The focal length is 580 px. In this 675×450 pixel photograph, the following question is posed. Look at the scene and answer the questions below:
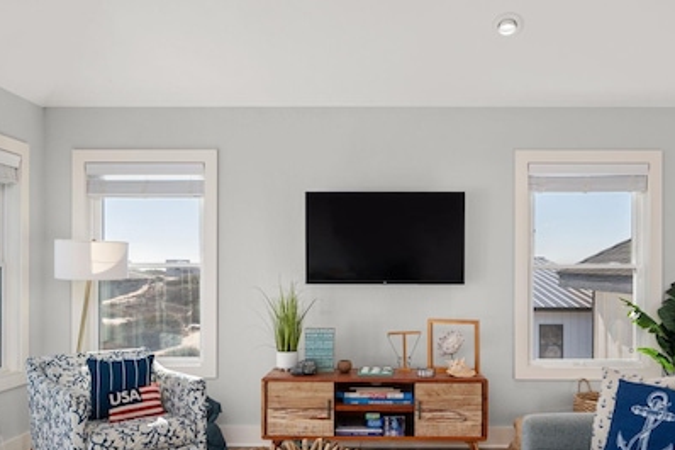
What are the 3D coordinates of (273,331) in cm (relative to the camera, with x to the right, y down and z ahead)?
(-45, 77, 418)

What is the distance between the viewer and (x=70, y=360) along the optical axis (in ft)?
11.5

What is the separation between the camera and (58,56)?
3884 mm

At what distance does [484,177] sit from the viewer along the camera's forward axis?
13.4 ft

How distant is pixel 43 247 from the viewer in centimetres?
433

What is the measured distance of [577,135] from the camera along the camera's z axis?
13.2 ft

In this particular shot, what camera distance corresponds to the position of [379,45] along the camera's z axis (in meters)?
3.67

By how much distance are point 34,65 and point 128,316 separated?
1.80 metres

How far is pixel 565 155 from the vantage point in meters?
4.02

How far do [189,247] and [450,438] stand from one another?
7.58ft

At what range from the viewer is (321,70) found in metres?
3.90

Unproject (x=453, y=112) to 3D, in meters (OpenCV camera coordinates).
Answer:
(0.84, -0.80, 4.12)

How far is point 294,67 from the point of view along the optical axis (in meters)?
3.88

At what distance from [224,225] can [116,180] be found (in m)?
0.87

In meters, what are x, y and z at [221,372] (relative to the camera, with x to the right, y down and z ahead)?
(-0.82, 1.06, 4.18)

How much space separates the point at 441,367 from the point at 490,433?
1.92ft

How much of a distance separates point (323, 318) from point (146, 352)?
1191 mm

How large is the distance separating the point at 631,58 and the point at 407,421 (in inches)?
108
